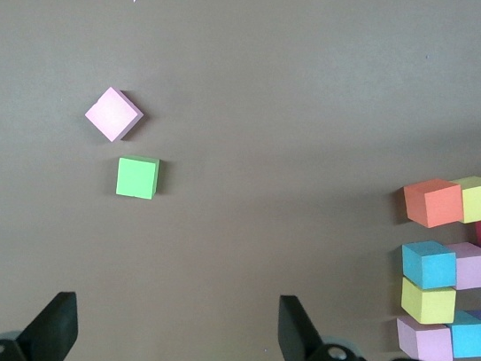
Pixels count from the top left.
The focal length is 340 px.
the green cube at [137, 178], width
(Unit: centimetres) -> about 6.3 cm
If I drew a straight line from the green cube at [137, 178] to the orange block at [434, 200], how long would it be? (Unit: centimetres) -> about 48.3 cm
Find the distance between the orange block at [434, 200] and the camera. (Unit: centimetres) -> about 55.2 cm
depth of the green cube at [137, 178]
(Unit: centimetres) -> about 55.6 cm
